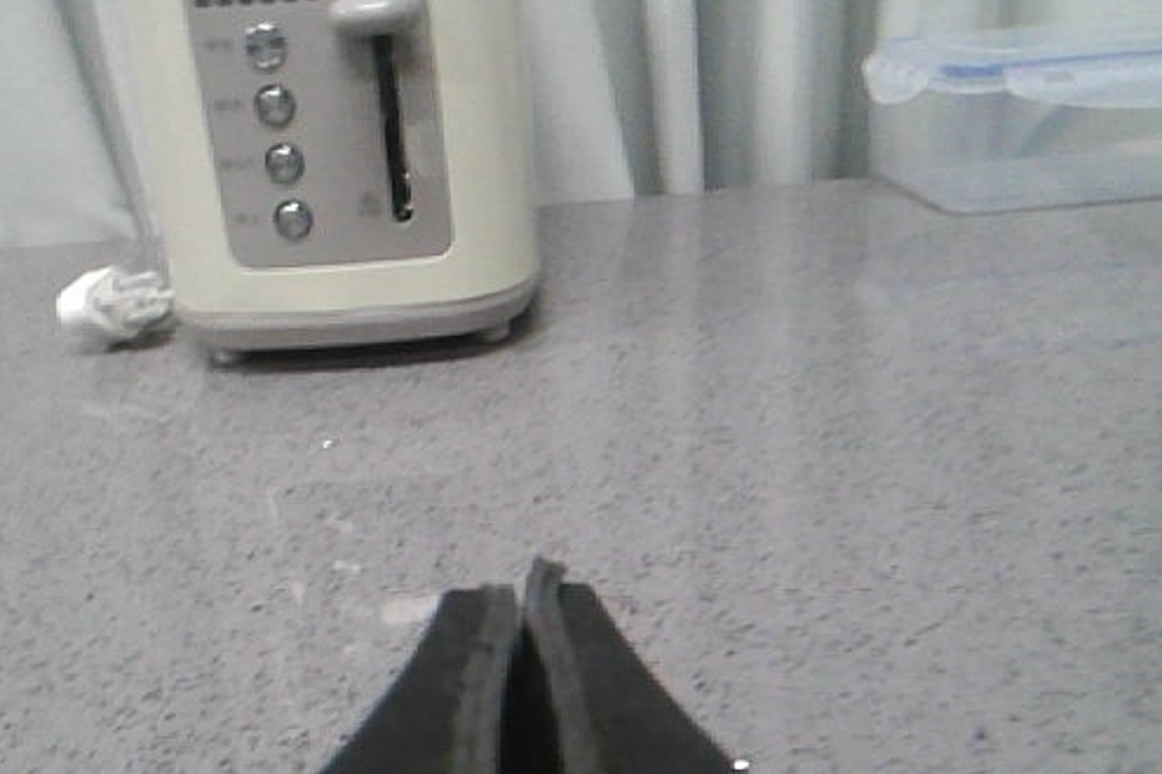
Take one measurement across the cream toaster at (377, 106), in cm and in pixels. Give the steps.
Real size ≈ 14.1 cm
Edges: (139, 128), (525, 93)
Apparent size = √((525 - 139)² + (128 - 93)²) = 388 px
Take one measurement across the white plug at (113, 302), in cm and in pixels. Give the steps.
Real size ≈ 3.5 cm
Edges: (105, 265), (124, 348)
Apparent size = √((124 - 105)² + (348 - 265)²) = 85 px
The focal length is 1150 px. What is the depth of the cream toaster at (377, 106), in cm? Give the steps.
Depth = focal length × real size / apparent size = 1150 × 14.1 / 388 = 41.8 cm
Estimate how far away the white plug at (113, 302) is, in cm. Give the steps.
Depth = focal length × real size / apparent size = 1150 × 3.5 / 85 = 47.4 cm
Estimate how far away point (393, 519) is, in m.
0.34
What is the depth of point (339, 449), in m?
0.38
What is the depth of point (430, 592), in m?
0.30
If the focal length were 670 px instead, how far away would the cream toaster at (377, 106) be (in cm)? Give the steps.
Depth = focal length × real size / apparent size = 670 × 14.1 / 388 = 24.3 cm
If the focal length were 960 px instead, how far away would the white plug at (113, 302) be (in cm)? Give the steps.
Depth = focal length × real size / apparent size = 960 × 3.5 / 85 = 39.5 cm
